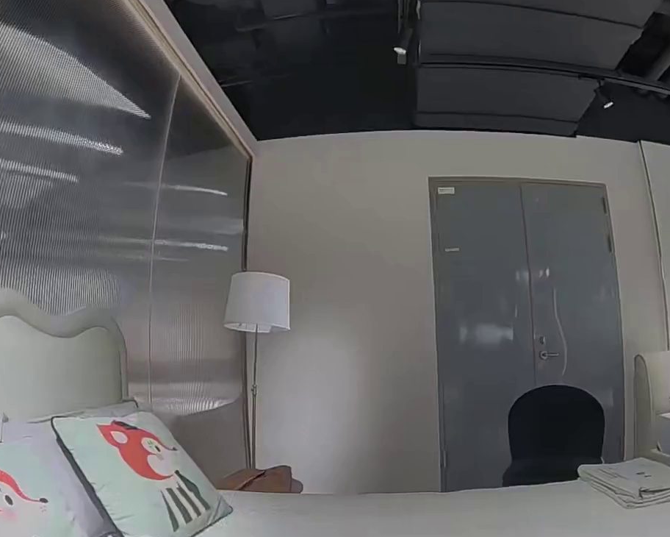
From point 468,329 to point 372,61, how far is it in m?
2.430

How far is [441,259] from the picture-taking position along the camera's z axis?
2.940 meters

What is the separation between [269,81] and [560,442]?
360.4cm

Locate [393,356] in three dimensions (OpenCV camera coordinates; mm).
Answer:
(399, 603, 2815)

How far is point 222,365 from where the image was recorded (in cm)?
256.2

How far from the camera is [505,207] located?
9.711 feet

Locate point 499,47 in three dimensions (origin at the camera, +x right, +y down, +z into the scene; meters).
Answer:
(0.927, -1.401, 2.240)

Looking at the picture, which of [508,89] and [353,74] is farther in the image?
[353,74]

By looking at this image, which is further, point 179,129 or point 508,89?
point 508,89

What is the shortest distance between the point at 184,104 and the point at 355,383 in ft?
6.907

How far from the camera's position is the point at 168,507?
84.8cm

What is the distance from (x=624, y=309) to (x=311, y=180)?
260.1cm

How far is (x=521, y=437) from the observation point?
1762 millimetres

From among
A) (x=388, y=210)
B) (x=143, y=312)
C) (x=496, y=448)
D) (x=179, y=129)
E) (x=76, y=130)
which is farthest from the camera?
(x=388, y=210)

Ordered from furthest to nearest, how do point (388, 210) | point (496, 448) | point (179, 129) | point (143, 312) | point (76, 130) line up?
point (388, 210) > point (496, 448) > point (179, 129) > point (143, 312) > point (76, 130)

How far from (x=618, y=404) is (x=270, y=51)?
4176 mm

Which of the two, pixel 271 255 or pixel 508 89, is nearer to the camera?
pixel 508 89

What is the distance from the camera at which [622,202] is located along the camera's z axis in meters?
2.819

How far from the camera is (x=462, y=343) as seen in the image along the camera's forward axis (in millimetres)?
2777

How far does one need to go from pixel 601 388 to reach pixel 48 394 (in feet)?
10.626

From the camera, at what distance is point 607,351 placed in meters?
2.593

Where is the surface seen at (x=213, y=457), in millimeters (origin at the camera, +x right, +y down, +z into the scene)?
(-749, 1065, 2230)

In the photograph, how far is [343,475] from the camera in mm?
2659
